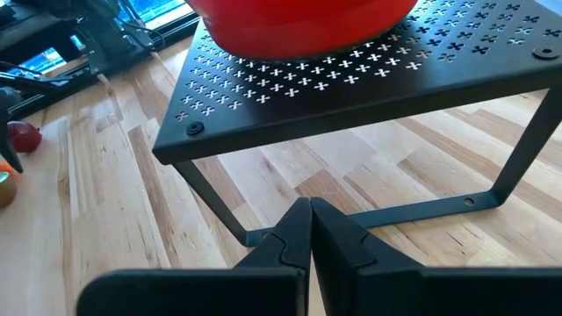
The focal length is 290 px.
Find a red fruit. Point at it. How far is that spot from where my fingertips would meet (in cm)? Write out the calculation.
Where the fingertips would meet: at (314, 205), depth ≈ 10.9 cm
Red fruit: at (21, 136), depth ≈ 41.7 cm
Forward = object depth - fingertip depth = 41.7 - 10.9 = 30.8 cm
Right of the fingertips ≈ -40.5 cm
Down from the fingertips ≈ -4.9 cm
Total distance = √(forward² + right² + down²) = √(30.8² + (-40.5)² + (-4.9)²) = 51.1 cm
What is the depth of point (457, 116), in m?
0.290
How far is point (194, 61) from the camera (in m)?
0.203
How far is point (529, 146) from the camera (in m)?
0.175
